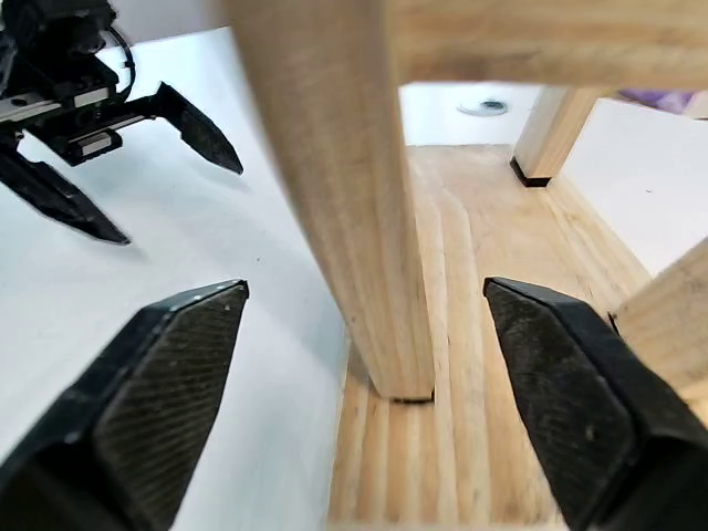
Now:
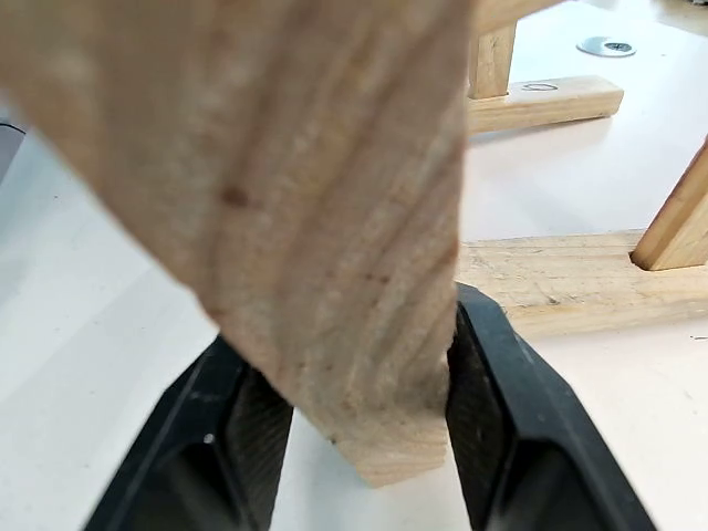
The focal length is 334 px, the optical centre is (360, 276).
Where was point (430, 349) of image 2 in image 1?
moved
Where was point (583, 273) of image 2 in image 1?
hidden
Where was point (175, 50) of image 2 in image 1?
out of view
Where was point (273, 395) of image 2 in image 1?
on the gripper
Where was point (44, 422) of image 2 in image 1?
out of view
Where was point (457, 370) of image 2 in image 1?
on the gripper
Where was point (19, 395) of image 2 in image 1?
out of view
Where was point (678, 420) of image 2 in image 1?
out of view
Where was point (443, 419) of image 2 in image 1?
on the gripper
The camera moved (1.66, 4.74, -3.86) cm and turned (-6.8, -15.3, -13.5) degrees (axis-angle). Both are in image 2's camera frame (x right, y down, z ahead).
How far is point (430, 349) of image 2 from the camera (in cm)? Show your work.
Match in image 1: it moved, so can't triangulate
Depth by eye ≈ 6.3 cm
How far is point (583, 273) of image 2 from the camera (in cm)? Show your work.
Match in image 1: hidden, so can't triangulate
Depth by eye ≈ 13.6 cm
